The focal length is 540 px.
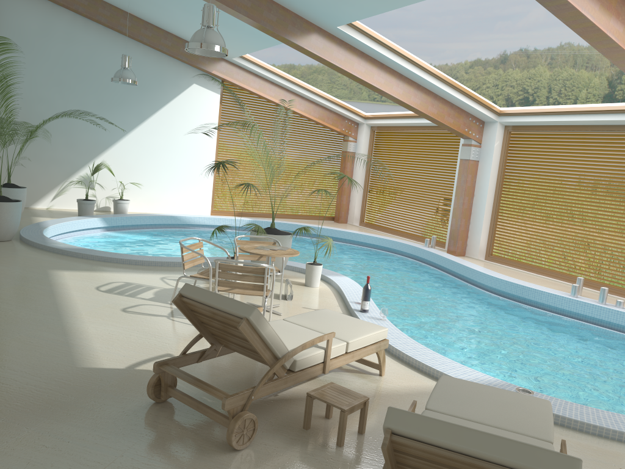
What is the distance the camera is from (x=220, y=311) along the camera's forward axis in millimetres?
3438

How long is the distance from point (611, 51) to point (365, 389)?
487 centimetres

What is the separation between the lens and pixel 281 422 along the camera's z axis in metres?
3.70

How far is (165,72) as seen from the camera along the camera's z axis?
13.6m

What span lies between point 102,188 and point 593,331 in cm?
1108

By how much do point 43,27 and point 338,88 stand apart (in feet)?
38.0

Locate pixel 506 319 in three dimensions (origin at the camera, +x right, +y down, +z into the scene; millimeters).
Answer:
(2920, 1283, 8157)

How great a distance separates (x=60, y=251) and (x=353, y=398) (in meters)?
6.16

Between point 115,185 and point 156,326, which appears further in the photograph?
point 115,185

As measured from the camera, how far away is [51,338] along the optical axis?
4.78 m

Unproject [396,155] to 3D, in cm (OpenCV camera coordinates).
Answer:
(240, -227, 1551)

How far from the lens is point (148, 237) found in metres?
12.0

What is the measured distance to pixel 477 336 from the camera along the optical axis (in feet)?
23.4

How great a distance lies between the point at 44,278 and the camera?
672 cm

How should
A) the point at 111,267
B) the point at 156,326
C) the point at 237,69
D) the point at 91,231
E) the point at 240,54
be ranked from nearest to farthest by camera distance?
the point at 156,326 → the point at 111,267 → the point at 91,231 → the point at 240,54 → the point at 237,69

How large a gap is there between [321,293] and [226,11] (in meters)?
5.07

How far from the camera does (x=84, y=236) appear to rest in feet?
36.9

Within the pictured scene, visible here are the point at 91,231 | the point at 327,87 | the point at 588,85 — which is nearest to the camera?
the point at 91,231

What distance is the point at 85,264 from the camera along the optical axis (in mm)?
7664

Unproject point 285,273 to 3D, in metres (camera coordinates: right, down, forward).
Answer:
(-0.42, 0.61, 8.54)

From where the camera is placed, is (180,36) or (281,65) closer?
(180,36)

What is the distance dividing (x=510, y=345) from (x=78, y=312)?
5.14 metres

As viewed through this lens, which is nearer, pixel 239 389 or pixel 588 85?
pixel 239 389
